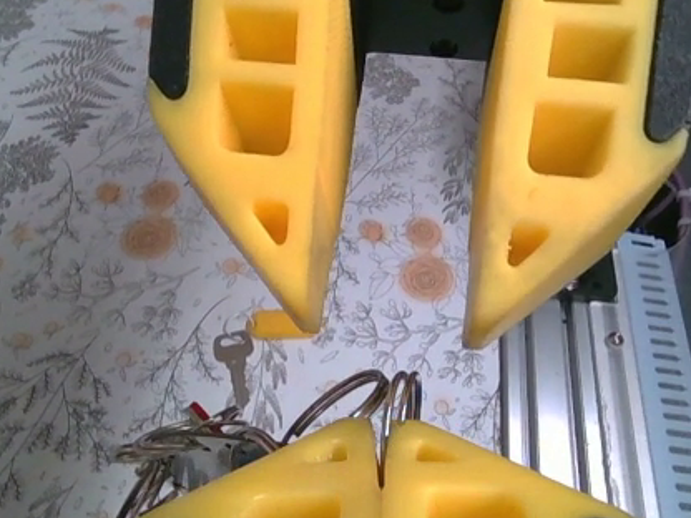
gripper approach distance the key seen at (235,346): 10.7 in.
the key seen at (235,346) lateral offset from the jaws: Left: 3.5 in.
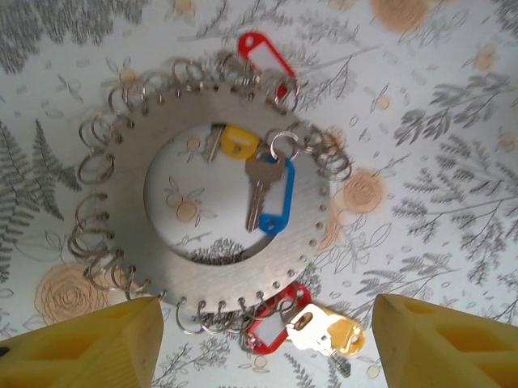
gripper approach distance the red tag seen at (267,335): 2.5 in.
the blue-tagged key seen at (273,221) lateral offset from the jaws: Right: 0.2 in.
